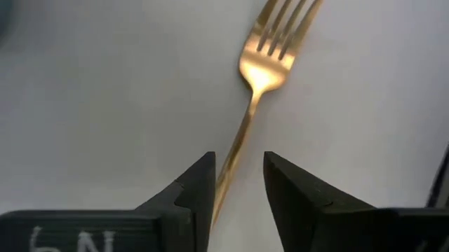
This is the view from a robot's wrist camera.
sideways and up-down end effector shift to the gold fork @ 260,66: 0.3 in to the right and 1.7 in up
end effector approach distance the gold fork @ 260,66: 0.9 in
